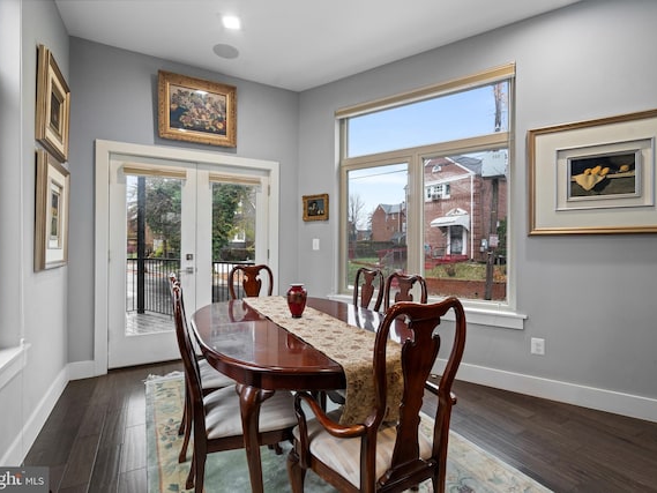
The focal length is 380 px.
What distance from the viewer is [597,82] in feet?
8.70

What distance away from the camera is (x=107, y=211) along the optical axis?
11.4 ft

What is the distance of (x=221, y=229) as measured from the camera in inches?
159

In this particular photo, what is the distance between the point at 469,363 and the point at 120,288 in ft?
10.5

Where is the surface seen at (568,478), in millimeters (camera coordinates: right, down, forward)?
(1196, 1155, 1846)

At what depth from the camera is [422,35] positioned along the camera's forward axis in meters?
3.20

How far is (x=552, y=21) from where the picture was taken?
282cm

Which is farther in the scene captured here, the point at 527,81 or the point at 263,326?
the point at 527,81

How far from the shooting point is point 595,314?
8.72 ft

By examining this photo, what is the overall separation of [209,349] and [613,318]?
2.69 meters

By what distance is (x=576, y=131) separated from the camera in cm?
271

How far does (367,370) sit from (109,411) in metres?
2.20

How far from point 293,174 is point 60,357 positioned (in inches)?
110

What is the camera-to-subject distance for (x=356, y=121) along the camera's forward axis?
4.10m

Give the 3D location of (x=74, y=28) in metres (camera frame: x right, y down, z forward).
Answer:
(-2.10, -1.81, 3.18)

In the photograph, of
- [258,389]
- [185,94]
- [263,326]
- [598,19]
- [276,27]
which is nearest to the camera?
[258,389]

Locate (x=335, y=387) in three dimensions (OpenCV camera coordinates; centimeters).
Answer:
(3, 51, 136)

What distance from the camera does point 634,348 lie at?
2517 millimetres

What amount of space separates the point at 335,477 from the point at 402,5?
10.00ft

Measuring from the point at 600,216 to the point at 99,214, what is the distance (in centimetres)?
405

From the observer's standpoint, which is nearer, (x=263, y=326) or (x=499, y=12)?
(x=263, y=326)

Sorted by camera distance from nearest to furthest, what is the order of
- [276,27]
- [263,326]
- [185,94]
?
1. [263,326]
2. [276,27]
3. [185,94]

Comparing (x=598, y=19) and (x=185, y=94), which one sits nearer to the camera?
(x=598, y=19)
